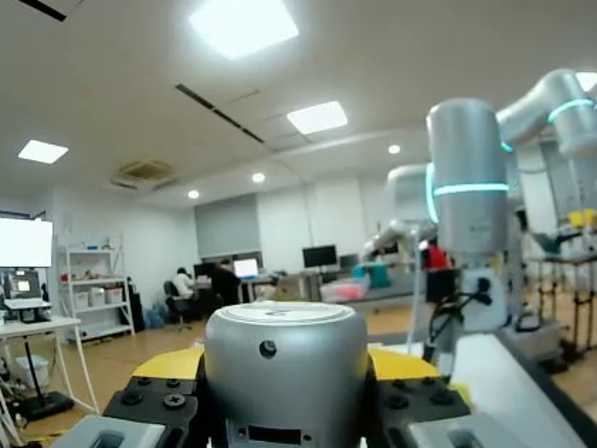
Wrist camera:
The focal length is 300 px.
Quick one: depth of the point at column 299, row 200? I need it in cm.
567.7 centimeters
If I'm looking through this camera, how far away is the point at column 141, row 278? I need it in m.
5.025 meters
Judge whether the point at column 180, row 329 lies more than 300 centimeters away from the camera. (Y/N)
Y
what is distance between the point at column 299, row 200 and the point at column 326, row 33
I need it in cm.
383.1 centimeters
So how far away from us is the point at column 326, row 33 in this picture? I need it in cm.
199.5 centimeters
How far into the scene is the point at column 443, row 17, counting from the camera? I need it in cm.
176.4 centimeters
